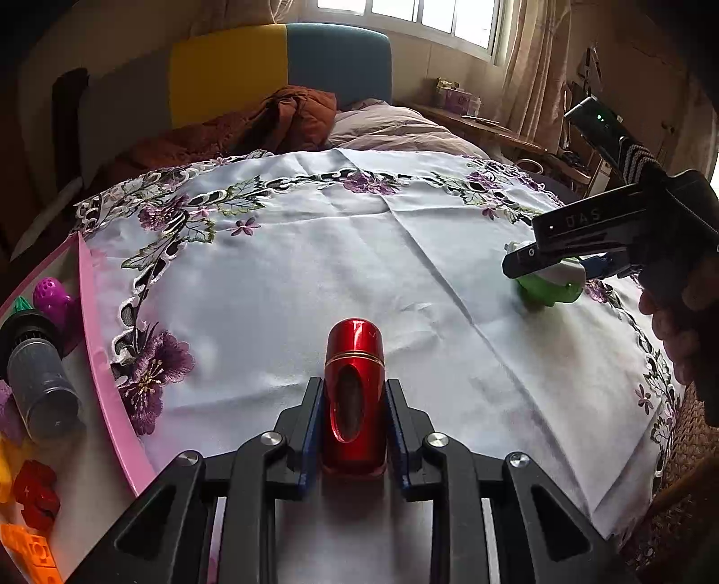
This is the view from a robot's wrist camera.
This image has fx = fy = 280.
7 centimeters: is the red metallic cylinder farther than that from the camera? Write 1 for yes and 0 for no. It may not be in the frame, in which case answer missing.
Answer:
1
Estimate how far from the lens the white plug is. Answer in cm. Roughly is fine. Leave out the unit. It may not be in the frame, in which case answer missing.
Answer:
missing
